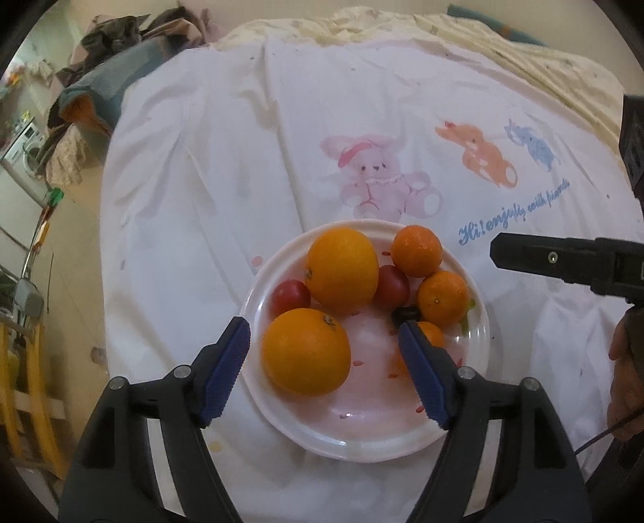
Q1. The white cartoon-printed bed sheet located at (x=250, y=169) is how far from the camera?
A1. 26.4 cm.

Q2. Measure the straight-line distance from the spot at (x=176, y=406) to the spot at (x=492, y=286).
A2. 25.2 cm.

Q3. Figure out whether the round orange fruits located at (x=342, y=270) or the spot at (x=411, y=349) is nearer the camera.
A3. The spot at (x=411, y=349).

